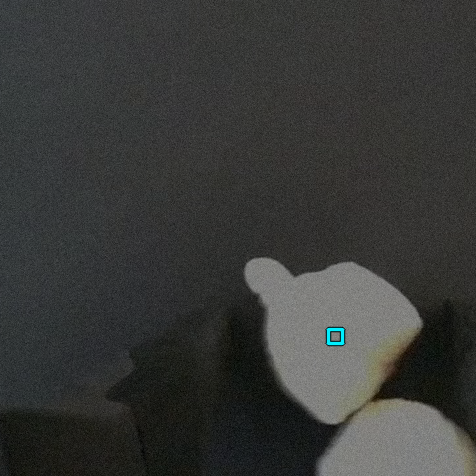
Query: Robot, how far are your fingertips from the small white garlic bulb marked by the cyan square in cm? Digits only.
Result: 1.6
